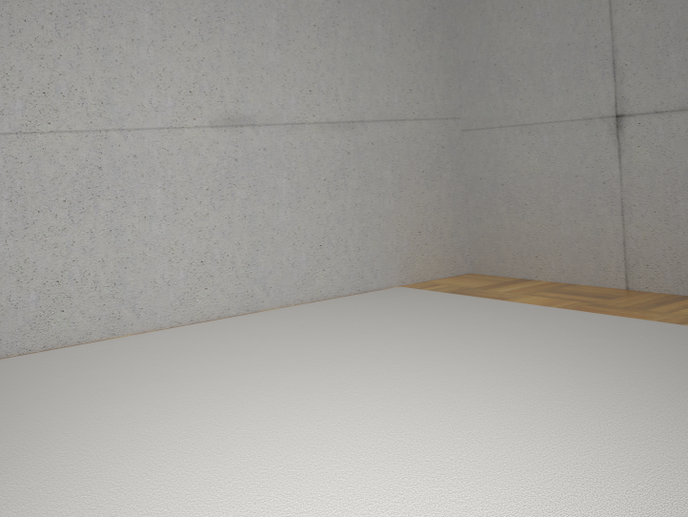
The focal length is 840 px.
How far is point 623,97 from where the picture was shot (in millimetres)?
5161

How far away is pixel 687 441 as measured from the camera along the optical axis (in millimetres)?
2668

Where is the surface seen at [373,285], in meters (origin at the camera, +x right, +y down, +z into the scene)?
(0.20, 0.19, 5.94)

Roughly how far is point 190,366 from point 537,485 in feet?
6.84

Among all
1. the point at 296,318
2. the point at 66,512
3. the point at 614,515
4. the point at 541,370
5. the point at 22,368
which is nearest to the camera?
the point at 614,515

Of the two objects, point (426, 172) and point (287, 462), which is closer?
point (287, 462)

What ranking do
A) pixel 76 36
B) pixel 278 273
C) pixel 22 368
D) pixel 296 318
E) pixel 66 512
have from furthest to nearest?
pixel 278 273 > pixel 296 318 > pixel 76 36 > pixel 22 368 > pixel 66 512

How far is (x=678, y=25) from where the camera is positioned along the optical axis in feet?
15.7

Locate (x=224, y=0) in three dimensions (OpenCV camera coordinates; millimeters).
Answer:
(-748, -1607, 5133)

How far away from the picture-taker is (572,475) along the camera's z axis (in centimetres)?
246

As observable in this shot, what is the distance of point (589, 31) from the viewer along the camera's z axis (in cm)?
529

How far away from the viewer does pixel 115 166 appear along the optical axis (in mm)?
4808

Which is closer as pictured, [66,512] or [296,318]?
[66,512]

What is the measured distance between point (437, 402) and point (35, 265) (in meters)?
2.48

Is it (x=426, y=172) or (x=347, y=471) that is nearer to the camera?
(x=347, y=471)

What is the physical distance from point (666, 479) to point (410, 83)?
13.5ft

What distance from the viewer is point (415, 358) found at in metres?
3.94

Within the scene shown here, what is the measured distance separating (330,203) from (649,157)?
2.05m

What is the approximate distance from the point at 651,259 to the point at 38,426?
364 cm

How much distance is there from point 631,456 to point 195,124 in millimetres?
3364

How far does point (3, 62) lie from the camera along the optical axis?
173 inches

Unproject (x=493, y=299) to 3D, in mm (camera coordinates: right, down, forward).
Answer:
(926, 253, 5289)

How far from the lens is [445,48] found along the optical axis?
6219 millimetres
